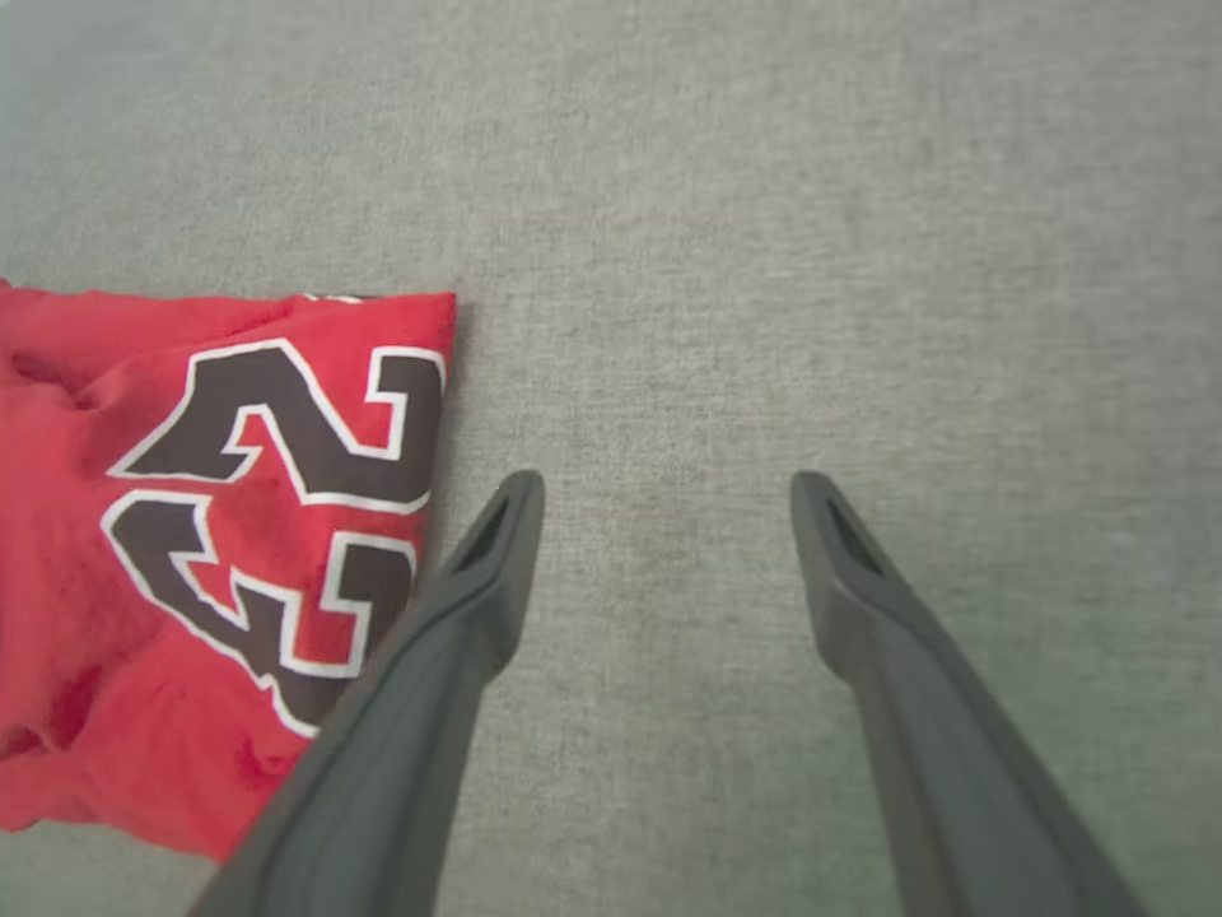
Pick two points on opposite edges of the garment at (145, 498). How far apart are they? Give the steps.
Physical span ≈ 14.6 cm
Edges: (135, 834), (152, 301)
Span in the image = √((152 − 135)² + (834 − 301)²) = 533 px
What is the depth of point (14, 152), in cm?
28.1
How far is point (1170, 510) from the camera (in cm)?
11.2
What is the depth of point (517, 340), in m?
0.156
